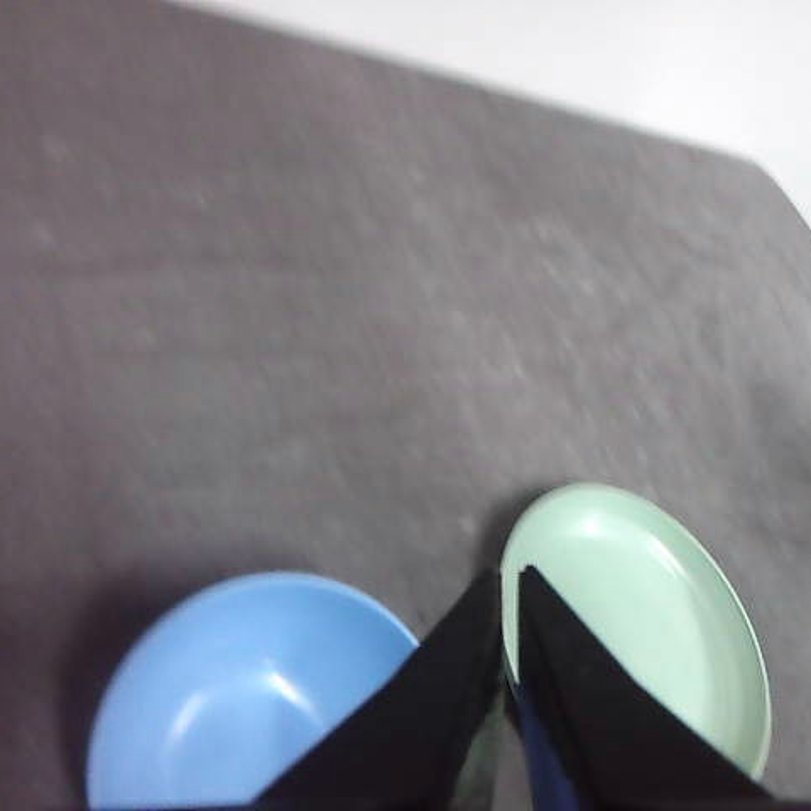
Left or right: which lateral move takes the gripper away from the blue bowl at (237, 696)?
right
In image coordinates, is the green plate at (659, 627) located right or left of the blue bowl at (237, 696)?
right
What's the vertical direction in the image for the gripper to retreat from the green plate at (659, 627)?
up
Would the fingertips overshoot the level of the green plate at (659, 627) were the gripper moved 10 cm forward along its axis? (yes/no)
no
